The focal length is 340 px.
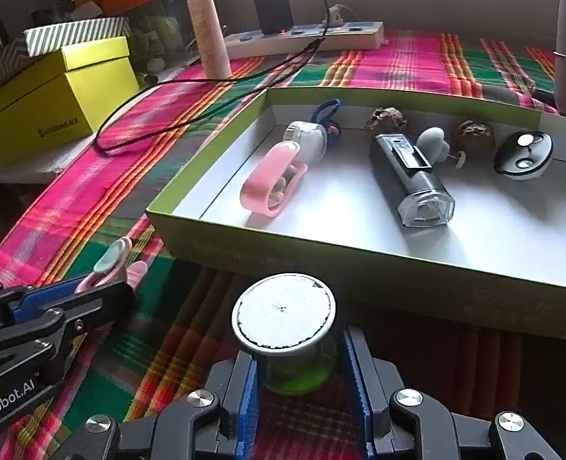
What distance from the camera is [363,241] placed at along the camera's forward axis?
0.17m

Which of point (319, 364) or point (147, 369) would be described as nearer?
point (319, 364)

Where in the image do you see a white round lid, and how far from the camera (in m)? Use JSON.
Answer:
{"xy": [284, 316], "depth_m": 0.105}

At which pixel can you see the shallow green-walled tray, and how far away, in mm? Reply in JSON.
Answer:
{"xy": [413, 272], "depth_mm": 116}

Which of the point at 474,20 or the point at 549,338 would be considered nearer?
the point at 549,338

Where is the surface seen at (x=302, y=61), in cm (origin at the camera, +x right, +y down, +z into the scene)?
(2.3, -21.2, 39.0)

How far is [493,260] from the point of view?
14.2 cm

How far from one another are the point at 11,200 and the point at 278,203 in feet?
2.83

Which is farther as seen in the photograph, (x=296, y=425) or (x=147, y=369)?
(x=147, y=369)

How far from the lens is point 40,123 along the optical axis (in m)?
0.38

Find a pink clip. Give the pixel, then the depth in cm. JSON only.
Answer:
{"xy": [271, 184], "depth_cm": 17.9}

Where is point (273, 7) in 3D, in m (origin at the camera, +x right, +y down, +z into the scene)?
(-0.017, -0.320, 0.414)

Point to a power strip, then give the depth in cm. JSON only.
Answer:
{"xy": [302, 34], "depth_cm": 41.5}

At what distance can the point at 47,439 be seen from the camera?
0.12 meters

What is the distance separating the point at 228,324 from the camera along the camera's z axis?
152mm

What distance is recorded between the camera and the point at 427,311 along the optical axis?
12.9 cm

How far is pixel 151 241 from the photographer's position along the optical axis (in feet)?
0.67

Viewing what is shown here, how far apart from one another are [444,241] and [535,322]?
0.208ft

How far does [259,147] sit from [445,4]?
1.538 ft

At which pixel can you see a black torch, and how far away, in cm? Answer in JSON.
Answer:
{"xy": [409, 178], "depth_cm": 16.3}

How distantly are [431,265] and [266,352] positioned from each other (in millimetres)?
62

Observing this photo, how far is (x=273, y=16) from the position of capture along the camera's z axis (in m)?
0.42
